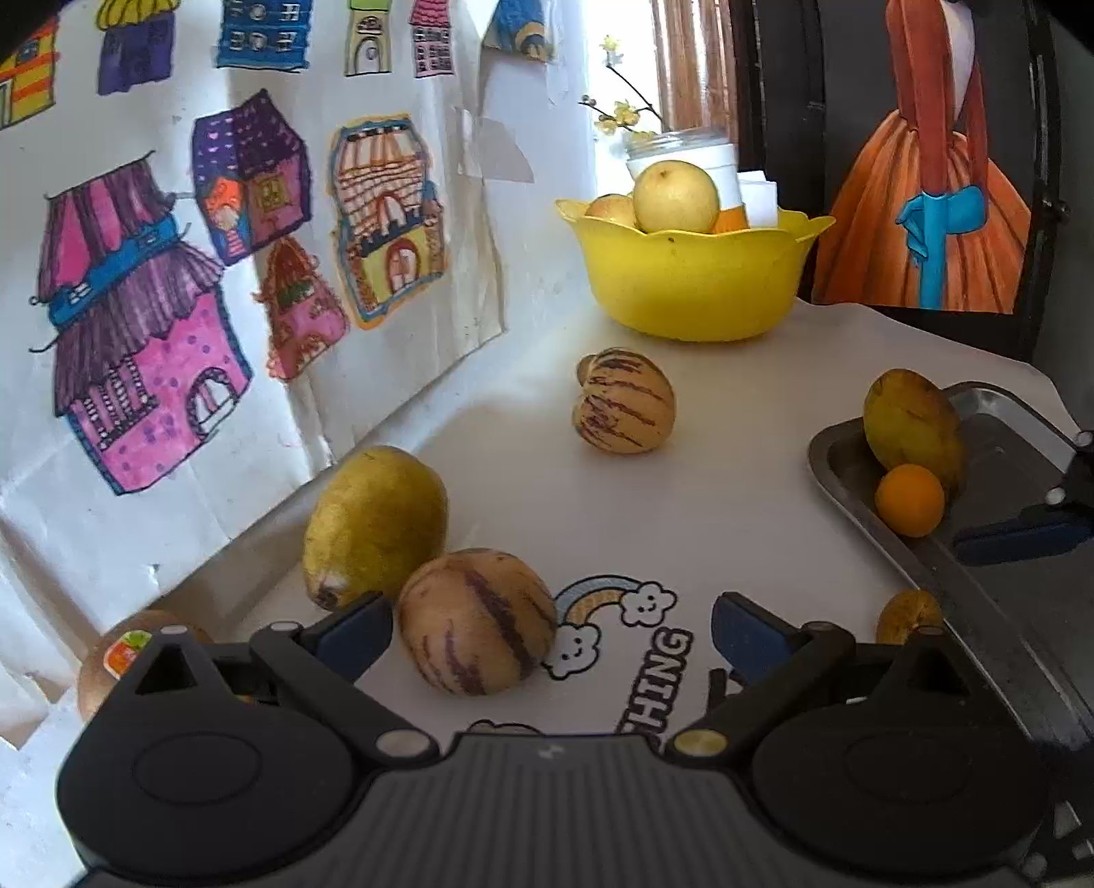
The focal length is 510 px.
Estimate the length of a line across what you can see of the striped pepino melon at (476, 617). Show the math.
True size ≈ 4.7 cm
Edges: (464, 549), (491, 695)
Size in pixels = √((491 − 464)² + (695 − 549)²) = 148 px
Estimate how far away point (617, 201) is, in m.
0.335
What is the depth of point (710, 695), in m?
0.152
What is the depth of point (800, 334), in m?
0.376
